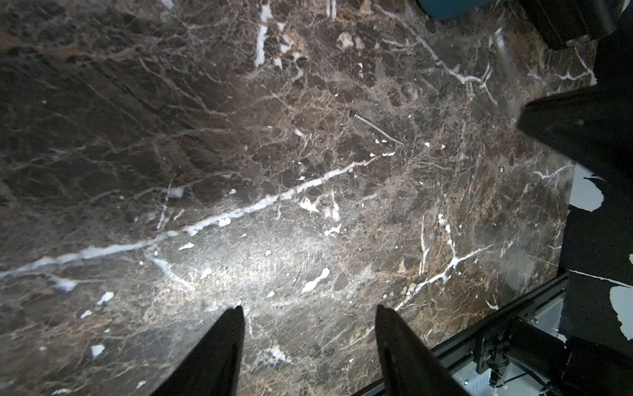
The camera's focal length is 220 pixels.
**Question:** The point at [245, 20] and the point at [350, 109]: how much farther off is the second one (inches)?
**Answer:** 1.9 in

**Question:** Tell me which of the point at [512, 176] and the point at [210, 185] sits nearer to the lens.
**Answer:** the point at [210, 185]

**Question:** Work out how far the point at [533, 45] is from the camera's viewpoint. (Unit: inches)
**Answer:** 12.8 in

**Question:** What is the depth value of the point at [490, 81] (inches)?
**Answer:** 11.4 in

**Question:** camera to the point at [283, 28] distance pls
(Unit: inches)
**Answer:** 6.3 in

